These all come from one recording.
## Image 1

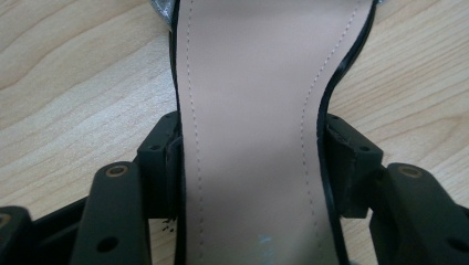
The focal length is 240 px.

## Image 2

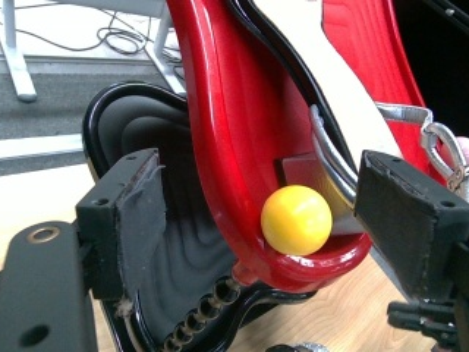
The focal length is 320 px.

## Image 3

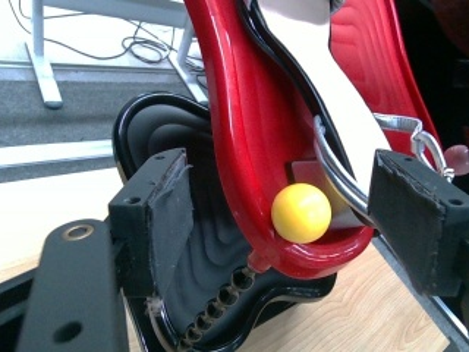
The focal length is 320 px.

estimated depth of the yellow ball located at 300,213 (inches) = 6.1
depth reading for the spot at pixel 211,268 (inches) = 15.1
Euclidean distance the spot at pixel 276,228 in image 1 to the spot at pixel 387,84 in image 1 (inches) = 3.6
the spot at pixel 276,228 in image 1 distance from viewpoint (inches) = 3.0
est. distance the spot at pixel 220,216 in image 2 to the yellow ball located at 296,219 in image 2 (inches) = 1.5
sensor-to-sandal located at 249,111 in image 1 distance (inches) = 3.3
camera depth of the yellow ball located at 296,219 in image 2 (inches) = 5.2
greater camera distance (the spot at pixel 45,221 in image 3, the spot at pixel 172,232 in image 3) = spot at pixel 45,221 in image 3
